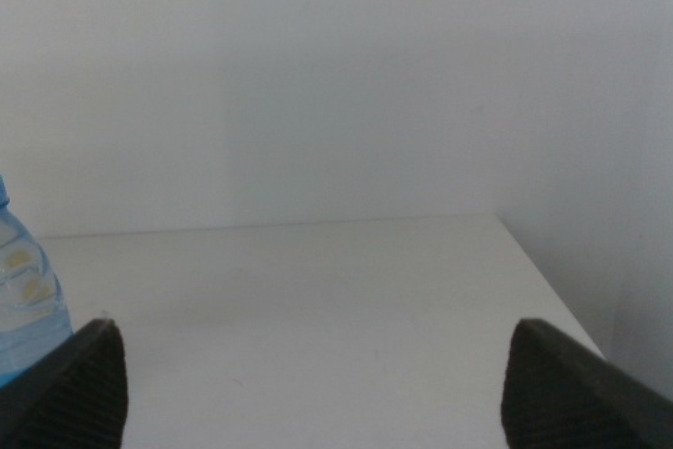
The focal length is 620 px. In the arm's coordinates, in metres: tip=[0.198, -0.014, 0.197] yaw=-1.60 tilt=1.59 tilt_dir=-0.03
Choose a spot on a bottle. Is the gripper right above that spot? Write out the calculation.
Bottle: pixel (3, 297)
Going straight down, the gripper lands: below the image
Error right in the image: about -0.163 m
Error up in the image: about 0.199 m
Image right, in the arm's axes = (cos(yaw), sin(yaw)) = (cos(-1.60), sin(-1.60)) = (-0.029, -1.000)
Image up, in the arm's axes = (-sin(yaw), cos(yaw)) = (1.000, -0.029)
Move = error right * image right + error up * image up = -0.163 * (-0.029, -1.000) + 0.199 * (1.000, -0.029) = (0.204, 0.157) m
Target = tip + move = (0.198, -0.014) + (0.204, 0.157) = (0.402, 0.143) m
Length of the move = sqrt(0.204^2 + 0.157^2) = 0.257 m
Lined up (within 0.02 m)? 0.257 >= 0.02, so no
